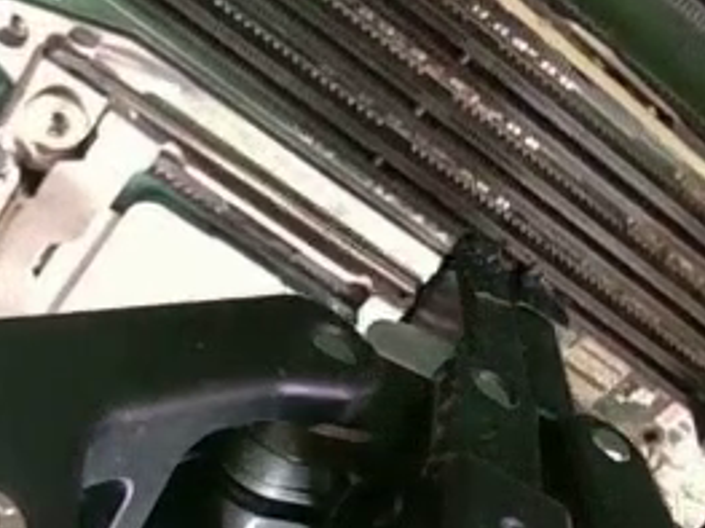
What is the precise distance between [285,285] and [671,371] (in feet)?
0.217

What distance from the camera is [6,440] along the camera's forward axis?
7.8 centimetres

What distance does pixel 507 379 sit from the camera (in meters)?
0.122

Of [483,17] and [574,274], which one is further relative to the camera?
[574,274]

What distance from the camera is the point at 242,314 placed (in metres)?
0.108

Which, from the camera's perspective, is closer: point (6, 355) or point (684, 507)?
point (6, 355)

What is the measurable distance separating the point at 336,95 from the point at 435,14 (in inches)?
0.75

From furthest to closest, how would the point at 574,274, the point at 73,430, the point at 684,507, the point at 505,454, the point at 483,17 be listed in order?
the point at 684,507
the point at 574,274
the point at 483,17
the point at 505,454
the point at 73,430

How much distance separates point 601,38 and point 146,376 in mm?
90

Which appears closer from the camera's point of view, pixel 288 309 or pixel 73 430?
pixel 73 430

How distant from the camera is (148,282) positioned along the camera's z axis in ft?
0.569

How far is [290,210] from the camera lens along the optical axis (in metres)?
0.170

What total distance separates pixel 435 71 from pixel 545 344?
0.044 m

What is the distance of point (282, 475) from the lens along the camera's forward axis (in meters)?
0.107

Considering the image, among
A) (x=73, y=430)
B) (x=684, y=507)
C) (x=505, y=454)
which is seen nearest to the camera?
(x=73, y=430)

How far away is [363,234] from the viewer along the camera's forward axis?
17.1cm

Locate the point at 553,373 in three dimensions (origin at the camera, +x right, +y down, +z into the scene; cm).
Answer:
(2.6, 1.4, 13.3)

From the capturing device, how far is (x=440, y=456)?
0.328ft

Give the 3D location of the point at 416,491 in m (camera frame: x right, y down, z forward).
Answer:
(0.006, 0.021, 0.098)

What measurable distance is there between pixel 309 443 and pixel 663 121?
8.1 cm

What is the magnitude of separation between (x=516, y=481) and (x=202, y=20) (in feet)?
0.286

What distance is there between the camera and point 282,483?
107 mm

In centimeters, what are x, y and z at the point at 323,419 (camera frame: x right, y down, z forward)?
(-0.3, 1.6, 10.6)
